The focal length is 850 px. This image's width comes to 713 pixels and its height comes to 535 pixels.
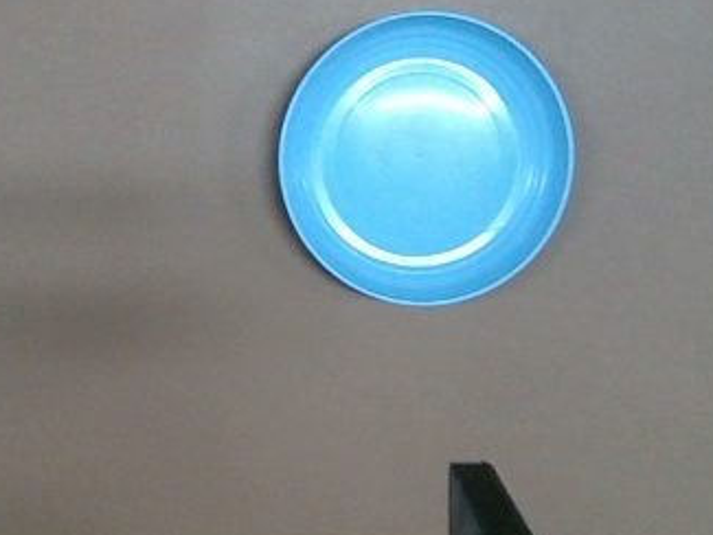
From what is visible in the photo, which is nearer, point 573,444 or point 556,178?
point 556,178

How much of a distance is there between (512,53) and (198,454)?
1.166ft

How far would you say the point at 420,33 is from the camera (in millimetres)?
566

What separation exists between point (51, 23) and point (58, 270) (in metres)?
0.172

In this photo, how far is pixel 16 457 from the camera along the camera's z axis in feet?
1.977

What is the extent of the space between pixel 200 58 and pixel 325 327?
208 millimetres

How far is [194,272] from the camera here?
23.29 inches

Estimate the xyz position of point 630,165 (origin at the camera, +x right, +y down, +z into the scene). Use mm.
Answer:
(190, -72, 612)

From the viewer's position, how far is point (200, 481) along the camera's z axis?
0.622 meters

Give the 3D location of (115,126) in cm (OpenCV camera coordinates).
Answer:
(-16.6, -9.7, 56.5)

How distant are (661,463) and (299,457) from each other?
26.1cm

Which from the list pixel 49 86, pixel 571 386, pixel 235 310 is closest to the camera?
pixel 49 86

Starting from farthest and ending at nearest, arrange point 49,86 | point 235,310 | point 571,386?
1. point 571,386
2. point 235,310
3. point 49,86

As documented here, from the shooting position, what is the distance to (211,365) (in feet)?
1.988

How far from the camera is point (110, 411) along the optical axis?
604 mm

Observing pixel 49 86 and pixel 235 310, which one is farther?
pixel 235 310

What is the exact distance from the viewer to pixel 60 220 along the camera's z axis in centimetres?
57.3

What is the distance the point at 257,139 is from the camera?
22.76 inches

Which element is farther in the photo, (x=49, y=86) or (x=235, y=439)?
(x=235, y=439)

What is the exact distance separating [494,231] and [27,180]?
0.326 meters

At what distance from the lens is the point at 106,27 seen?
0.551 m

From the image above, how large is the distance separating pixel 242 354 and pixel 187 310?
0.050 m

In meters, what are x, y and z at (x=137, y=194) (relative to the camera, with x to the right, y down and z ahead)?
(-0.152, -0.050, 0.576)
